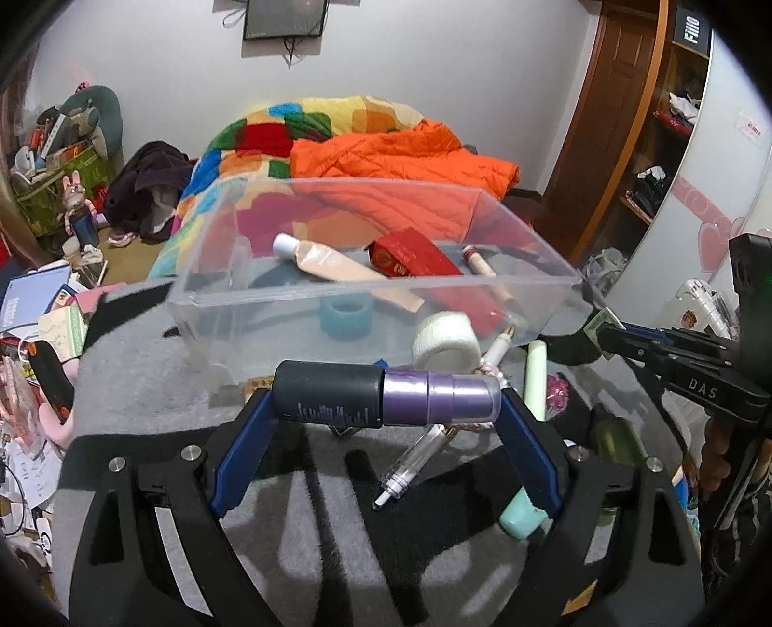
1. What's the camera's distance to the beige tube in inches? Roughly is fine.
Around 10 inches.
2. When you look at this picture and think about how far things are from the camera, which would you say is nearer, the white tape roll at 446,340 or the red box?
The white tape roll.
3. What width must the gripper clear to close on the blue tape roll at 346,316 in inches? Roughly is fine.
Around 1 inch.
4. Report the depth value at the mint bottle. [inches] Roughly is fine.
Around 5 inches.
